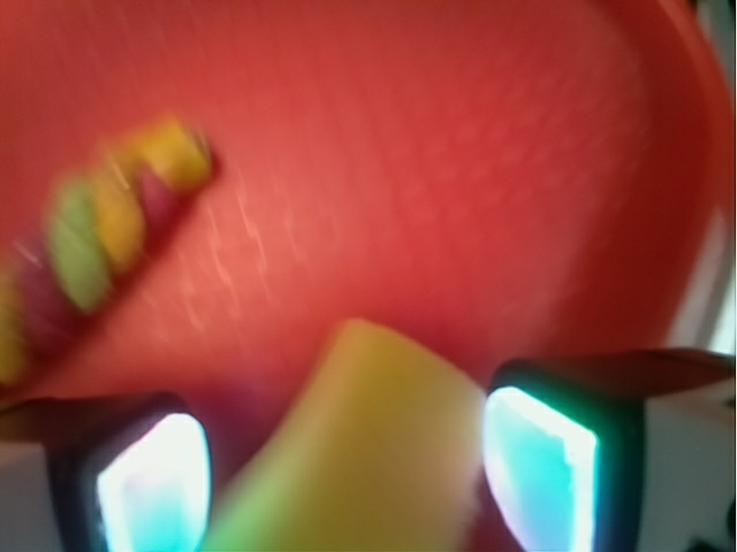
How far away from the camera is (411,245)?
3.57 inches

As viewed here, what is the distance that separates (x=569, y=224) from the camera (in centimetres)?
9.2

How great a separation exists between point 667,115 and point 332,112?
87mm

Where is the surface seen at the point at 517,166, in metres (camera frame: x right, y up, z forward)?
(0.042, 0.029, 0.093)

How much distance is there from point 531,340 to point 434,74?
70 millimetres

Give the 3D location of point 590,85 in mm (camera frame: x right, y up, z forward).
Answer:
(64, 52, 95)

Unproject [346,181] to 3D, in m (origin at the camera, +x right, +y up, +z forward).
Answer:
(-0.001, 0.024, 0.092)

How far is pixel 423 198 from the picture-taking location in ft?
0.300

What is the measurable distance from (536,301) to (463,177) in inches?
1.37

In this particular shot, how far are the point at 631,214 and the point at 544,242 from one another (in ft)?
0.077

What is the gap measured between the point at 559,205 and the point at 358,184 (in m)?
0.050

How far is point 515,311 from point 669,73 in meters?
0.077

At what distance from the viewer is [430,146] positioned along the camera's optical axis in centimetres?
9.3

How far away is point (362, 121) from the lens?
0.304ft

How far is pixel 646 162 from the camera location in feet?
0.300

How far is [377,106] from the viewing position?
9.3 centimetres

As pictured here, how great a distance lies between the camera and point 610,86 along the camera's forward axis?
95 mm

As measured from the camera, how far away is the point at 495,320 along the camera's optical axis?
0.294 ft
